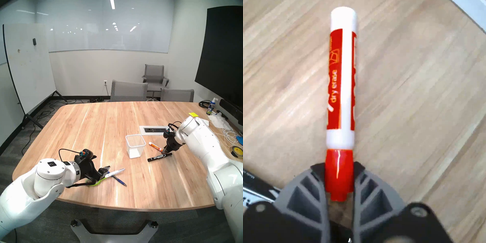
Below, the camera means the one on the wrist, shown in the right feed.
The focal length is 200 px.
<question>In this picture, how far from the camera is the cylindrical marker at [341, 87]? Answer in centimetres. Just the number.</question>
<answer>11.2</answer>
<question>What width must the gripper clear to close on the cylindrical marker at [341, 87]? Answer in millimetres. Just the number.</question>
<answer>16</answer>
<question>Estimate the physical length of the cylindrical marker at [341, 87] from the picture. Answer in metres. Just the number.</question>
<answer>0.117</answer>
